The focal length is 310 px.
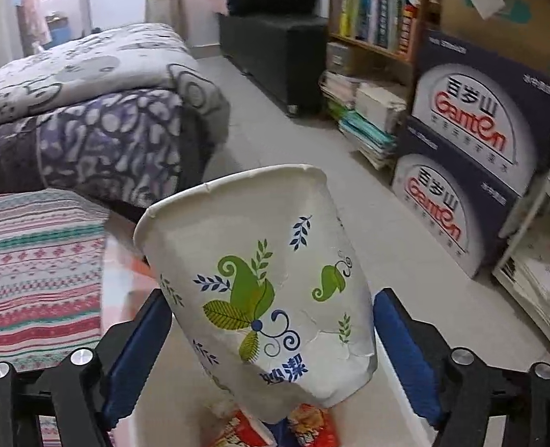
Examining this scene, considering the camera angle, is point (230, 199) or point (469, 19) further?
point (469, 19)

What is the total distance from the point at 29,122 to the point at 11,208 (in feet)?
0.58

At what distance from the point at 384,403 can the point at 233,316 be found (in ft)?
1.53

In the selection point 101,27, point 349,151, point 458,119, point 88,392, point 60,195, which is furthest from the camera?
point 101,27

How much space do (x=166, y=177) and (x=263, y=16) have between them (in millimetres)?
1220

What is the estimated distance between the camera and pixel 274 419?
95 mm

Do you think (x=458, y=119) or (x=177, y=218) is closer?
(x=177, y=218)

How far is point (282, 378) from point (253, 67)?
5.272 ft

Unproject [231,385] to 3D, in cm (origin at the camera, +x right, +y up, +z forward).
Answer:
(-1.4, -5.4, 9.4)

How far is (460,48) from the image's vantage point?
1.633ft

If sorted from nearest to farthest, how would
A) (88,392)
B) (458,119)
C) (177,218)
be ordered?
(88,392) < (177,218) < (458,119)

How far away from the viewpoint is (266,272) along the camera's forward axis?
0.10 m

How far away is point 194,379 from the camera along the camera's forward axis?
14.16 inches

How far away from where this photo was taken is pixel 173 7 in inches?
71.42

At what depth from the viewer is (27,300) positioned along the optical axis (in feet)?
0.87

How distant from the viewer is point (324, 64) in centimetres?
108.4

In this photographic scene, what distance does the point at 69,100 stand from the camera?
47.0cm

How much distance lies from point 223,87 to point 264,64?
13.98 inches

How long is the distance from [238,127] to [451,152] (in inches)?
32.03

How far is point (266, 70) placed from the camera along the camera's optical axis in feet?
4.25

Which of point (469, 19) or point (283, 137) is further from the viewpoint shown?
point (283, 137)

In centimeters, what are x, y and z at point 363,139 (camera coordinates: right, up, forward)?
(26.1, 24.5, 88.0)

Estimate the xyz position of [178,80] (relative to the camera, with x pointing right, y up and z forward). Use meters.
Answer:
(-0.187, 0.275, 0.544)
